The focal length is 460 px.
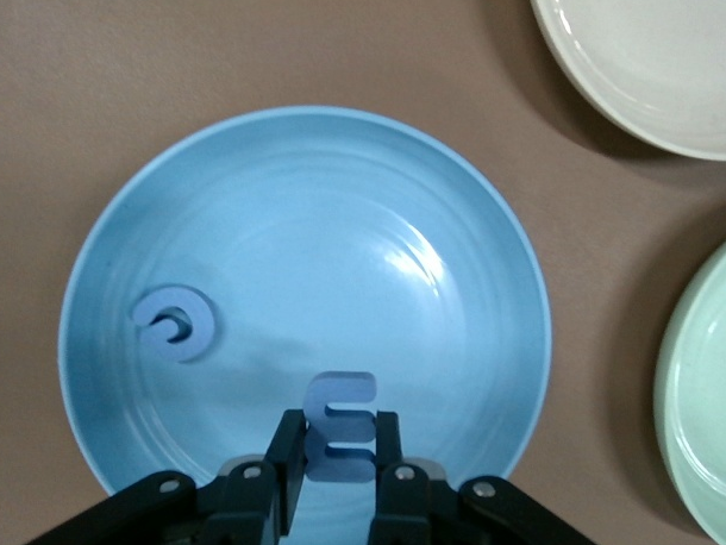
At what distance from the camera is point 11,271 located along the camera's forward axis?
7.57 inches

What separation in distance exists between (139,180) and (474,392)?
0.17 m

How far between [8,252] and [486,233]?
20.1 cm

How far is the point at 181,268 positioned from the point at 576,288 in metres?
0.18

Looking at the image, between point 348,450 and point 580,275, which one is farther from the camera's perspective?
point 580,275

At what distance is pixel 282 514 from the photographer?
0.12m

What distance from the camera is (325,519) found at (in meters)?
0.21

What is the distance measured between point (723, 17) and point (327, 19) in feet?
0.61

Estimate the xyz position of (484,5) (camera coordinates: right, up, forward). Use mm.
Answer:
(55, 120, 206)

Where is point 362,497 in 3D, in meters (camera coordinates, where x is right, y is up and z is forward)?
(0.000, -0.106, 0.214)

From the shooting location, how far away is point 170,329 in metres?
0.19

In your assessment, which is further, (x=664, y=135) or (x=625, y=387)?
(x=625, y=387)

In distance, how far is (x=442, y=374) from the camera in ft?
0.70

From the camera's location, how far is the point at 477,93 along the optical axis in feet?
0.69

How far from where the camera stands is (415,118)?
0.21 metres

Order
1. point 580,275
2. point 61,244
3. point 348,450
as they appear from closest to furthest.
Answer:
point 348,450 → point 61,244 → point 580,275

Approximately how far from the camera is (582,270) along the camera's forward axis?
0.22 metres

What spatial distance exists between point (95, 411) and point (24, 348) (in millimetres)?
47

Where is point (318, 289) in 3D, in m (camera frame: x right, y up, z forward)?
(-0.020, -0.008, 0.205)

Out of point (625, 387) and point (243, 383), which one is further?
point (625, 387)

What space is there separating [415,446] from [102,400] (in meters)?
0.14

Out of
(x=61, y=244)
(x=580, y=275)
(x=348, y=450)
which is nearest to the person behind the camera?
(x=348, y=450)

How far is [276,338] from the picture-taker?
20.5cm
